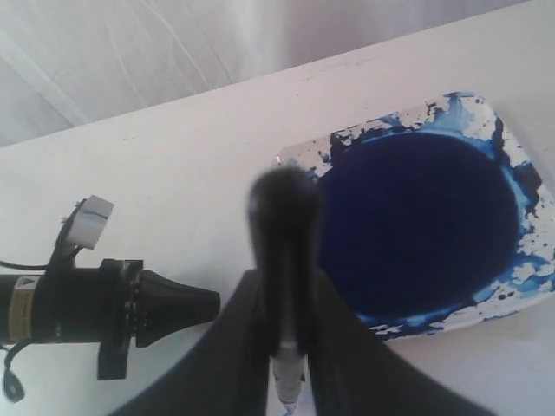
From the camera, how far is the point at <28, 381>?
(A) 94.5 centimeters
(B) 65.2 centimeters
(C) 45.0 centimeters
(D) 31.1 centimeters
(C)
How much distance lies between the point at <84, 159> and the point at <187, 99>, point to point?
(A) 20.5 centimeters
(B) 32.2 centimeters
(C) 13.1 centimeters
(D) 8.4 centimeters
(A)
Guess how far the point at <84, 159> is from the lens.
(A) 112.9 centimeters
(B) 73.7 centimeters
(B)
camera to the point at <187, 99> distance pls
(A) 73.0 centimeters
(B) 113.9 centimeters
(A)
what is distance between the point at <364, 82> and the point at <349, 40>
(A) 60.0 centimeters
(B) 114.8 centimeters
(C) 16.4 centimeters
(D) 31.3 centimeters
(C)
